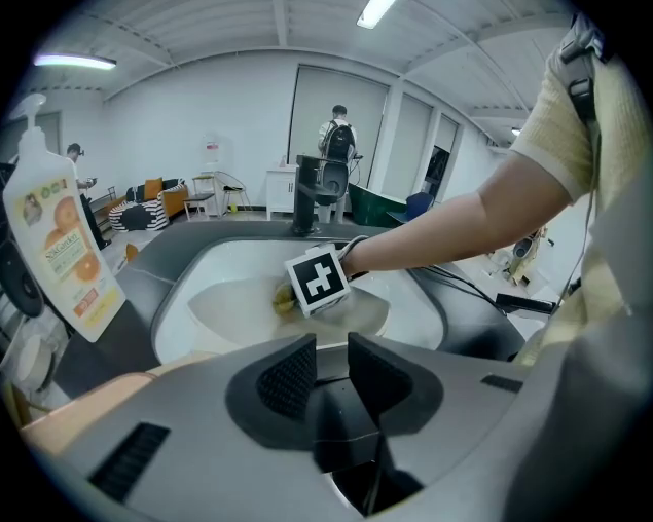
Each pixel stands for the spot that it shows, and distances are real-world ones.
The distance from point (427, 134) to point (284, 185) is 2951 mm.
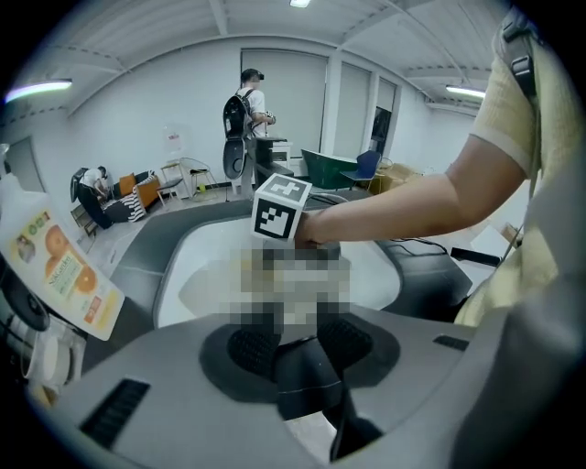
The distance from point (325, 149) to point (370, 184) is 1166 mm.
